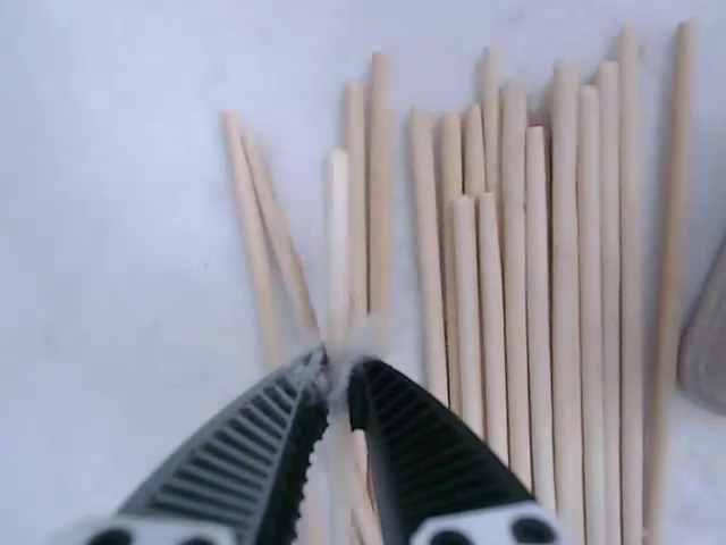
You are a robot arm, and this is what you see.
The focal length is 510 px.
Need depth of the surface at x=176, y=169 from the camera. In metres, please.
0.136 metres, roughly.
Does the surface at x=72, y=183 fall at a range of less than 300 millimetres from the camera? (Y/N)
Y
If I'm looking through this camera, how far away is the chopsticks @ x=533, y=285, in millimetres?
Approximately 139 millimetres.
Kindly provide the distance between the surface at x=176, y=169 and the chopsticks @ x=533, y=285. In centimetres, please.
It comes to 10.0 centimetres.
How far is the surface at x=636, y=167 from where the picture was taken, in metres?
It's about 0.130 metres away.
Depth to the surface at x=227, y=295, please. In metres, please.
I'd say 0.148 metres.
